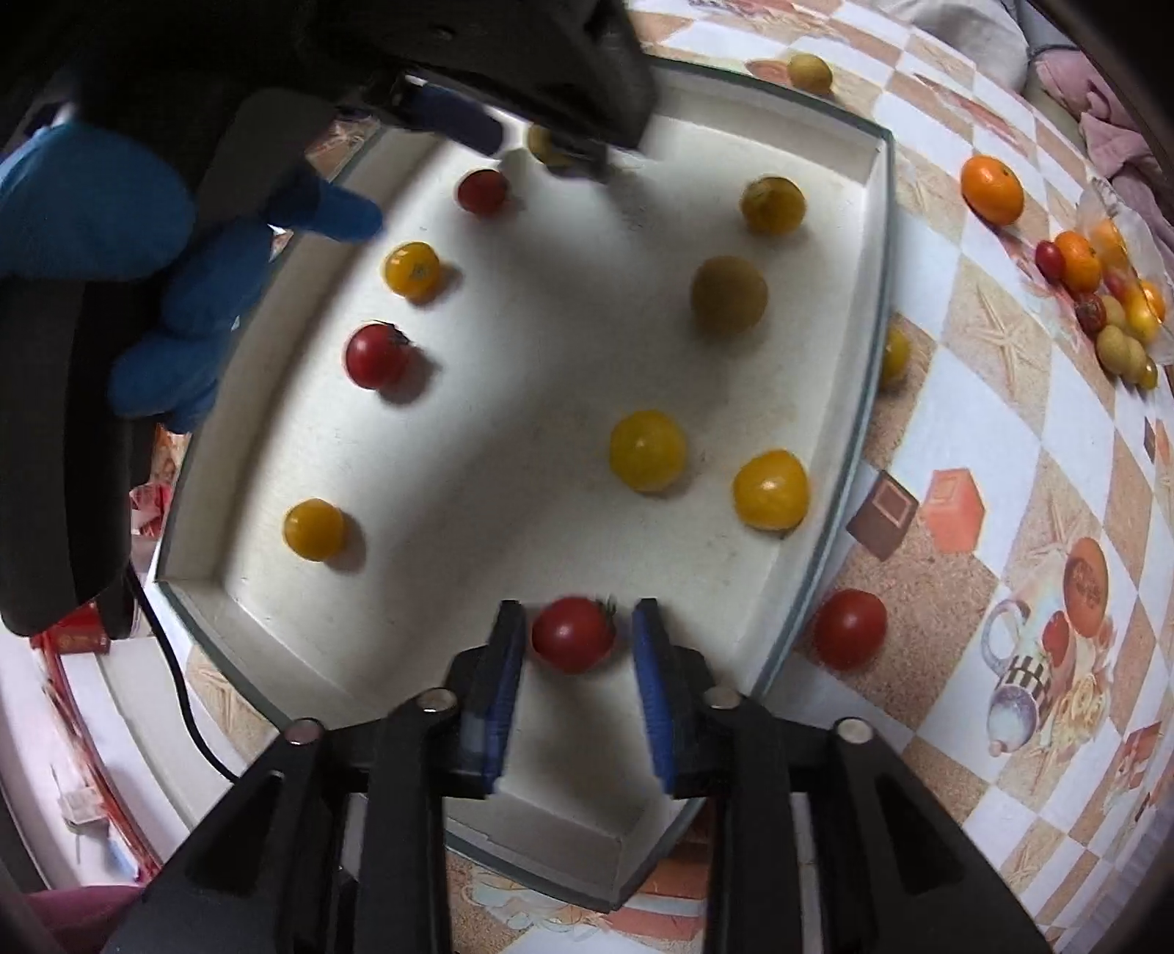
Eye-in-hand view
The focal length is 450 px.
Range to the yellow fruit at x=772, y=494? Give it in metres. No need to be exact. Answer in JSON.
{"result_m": 0.11}
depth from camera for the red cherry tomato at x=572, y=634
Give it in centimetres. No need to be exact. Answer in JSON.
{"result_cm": 11}
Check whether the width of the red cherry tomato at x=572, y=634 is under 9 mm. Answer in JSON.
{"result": false}
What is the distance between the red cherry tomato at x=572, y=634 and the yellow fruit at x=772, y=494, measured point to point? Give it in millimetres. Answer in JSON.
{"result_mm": 62}
